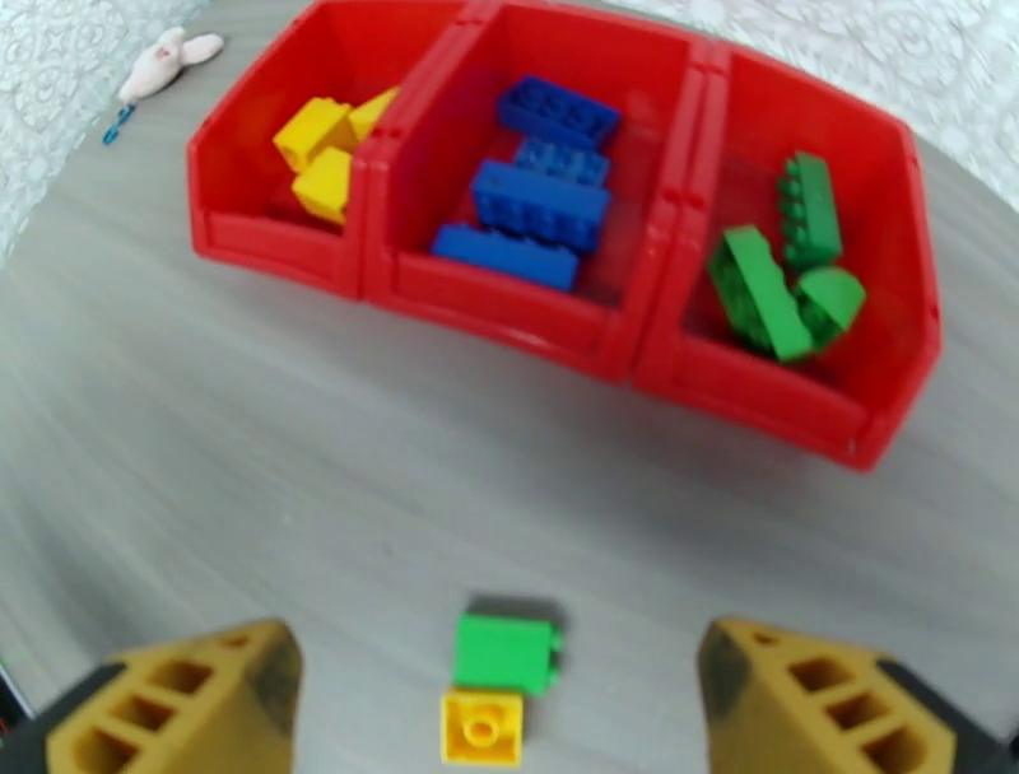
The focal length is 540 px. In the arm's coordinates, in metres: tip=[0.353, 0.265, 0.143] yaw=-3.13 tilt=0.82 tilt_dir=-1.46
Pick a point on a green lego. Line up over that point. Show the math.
Green lego: pixel (503, 654)
Going straight down, the gripper lands at: (544, 609)
Error right in the picture ≈ -0.016 m
Error up in the picture ≈ -0.019 m
Picture right, in the arm's axes = (cos(yaw), sin(yaw)) = (cos(-3.13), sin(-3.13)) = (-1.000, -0.012)
Picture up, in the arm's axes = (-sin(yaw), cos(yaw)) = (0.012, -1.000)
Move = error right * picture right + error up * picture up = -0.016 * (-1.000, -0.012) + (-0.019) * (0.012, -1.000) = (0.016, 0.019) m
New position = tip + move = (0.353, 0.265) + (0.016, 0.019) = (0.369, 0.284) m
Distance to move = sqrt(0.016^2 + 0.019^2) = 0.025 m
Lined up already (within 0.02 m)? 0.025 >= 0.02, so no
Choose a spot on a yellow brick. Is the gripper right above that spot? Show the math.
Yellow brick: pixel (320, 127)
Going straight down, the gripper lands at: (544, 609)
Error right in the picture ≈ -0.117 m
Error up in the picture ≈ 0.245 m
Picture right, in the arm's axes = (cos(yaw), sin(yaw)) = (cos(-3.13), sin(-3.13)) = (-1.000, -0.012)
Picture up, in the arm's axes = (-sin(yaw), cos(yaw)) = (0.012, -1.000)
Move = error right * picture right + error up * picture up = -0.117 * (-1.000, -0.012) + 0.245 * (0.012, -1.000) = (0.120, -0.244) m
New position = tip + move = (0.353, 0.265) + (0.120, -0.244) = (0.473, 0.021) m
Distance to move = sqrt(0.120^2 + (-0.244)^2) = 0.272 m
Lined up (within 0.02 m)? 0.272 >= 0.02, so no
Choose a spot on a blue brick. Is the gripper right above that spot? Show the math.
Blue brick: pixel (539, 108)
Going straight down, the gripper lands at: (544, 609)
Error right in the picture ≈ 0.006 m
Error up in the picture ≈ 0.254 m
Picture right, in the arm's axes = (cos(yaw), sin(yaw)) = (cos(-3.13), sin(-3.13)) = (-1.000, -0.012)
Picture up, in the arm's axes = (-sin(yaw), cos(yaw)) = (0.012, -1.000)
Move = error right * picture right + error up * picture up = 0.006 * (-1.000, -0.012) + 0.254 * (0.012, -1.000) = (-0.003, -0.254) m
New position = tip + move = (0.353, 0.265) + (-0.003, -0.254) = (0.350, 0.011) m
Distance to move = sqrt((-0.003)^2 + (-0.254)^2) = 0.254 m
Lined up (within 0.02 m)? 0.254 >= 0.02, so no
